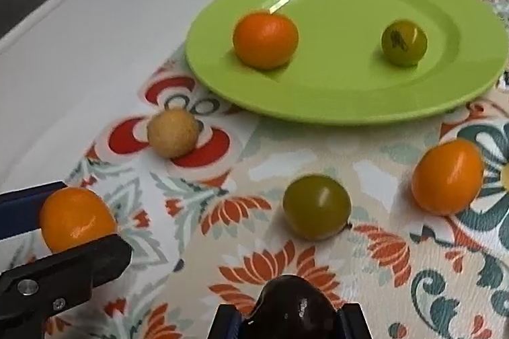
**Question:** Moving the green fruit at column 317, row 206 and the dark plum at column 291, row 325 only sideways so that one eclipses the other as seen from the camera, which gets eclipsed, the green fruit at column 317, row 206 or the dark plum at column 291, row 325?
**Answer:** The green fruit.

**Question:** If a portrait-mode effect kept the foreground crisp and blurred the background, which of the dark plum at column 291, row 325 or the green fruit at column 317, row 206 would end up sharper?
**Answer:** The dark plum.

